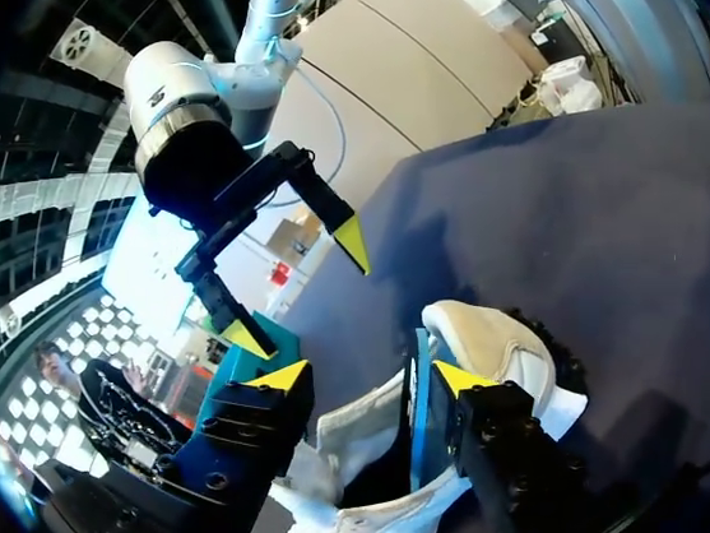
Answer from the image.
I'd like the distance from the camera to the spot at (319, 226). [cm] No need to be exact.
178

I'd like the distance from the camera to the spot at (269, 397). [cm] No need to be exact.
8

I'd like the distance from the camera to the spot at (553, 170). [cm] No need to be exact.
25

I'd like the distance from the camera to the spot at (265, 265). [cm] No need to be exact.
237

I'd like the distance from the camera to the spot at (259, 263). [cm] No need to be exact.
235

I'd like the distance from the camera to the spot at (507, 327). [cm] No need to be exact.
11

